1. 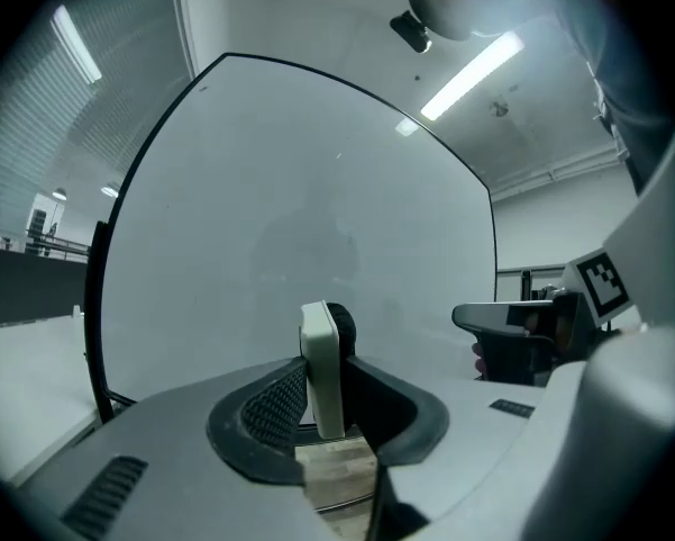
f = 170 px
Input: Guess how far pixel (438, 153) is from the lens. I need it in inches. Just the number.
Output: 18.1
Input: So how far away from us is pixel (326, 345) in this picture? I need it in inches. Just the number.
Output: 3.7
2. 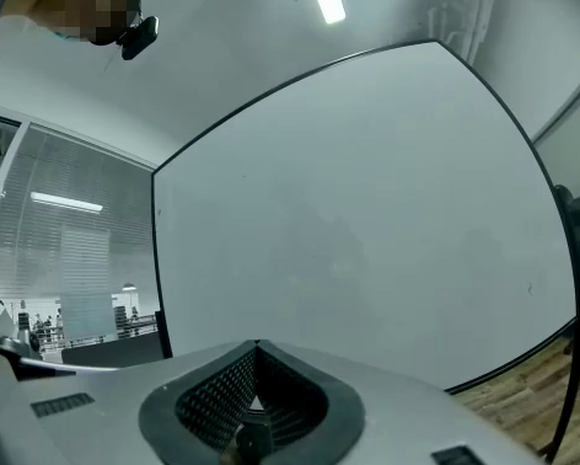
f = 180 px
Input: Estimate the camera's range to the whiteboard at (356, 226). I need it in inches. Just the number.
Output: 14.4
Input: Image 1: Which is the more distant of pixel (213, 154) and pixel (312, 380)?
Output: pixel (213, 154)
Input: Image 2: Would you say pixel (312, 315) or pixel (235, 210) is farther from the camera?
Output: pixel (235, 210)
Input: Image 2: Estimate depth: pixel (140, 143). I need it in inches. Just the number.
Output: 43.3
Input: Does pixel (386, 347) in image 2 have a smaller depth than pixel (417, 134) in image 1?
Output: Yep
